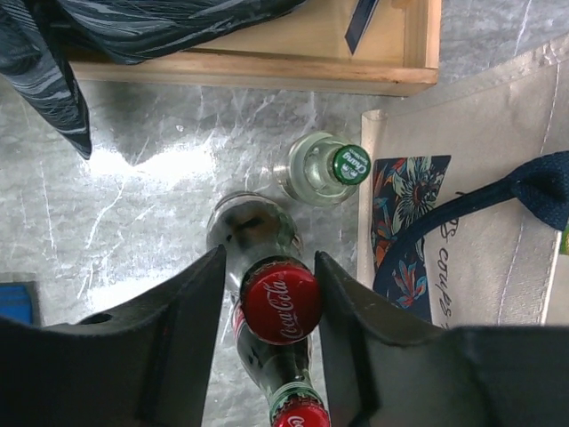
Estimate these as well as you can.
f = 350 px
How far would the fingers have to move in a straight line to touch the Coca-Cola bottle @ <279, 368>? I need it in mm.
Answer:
81
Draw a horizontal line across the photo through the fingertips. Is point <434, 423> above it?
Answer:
no
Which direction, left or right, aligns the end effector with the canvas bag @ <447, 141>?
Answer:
right
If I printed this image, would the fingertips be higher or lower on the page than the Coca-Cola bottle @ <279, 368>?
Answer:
higher
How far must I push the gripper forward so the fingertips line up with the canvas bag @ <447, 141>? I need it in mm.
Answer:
128
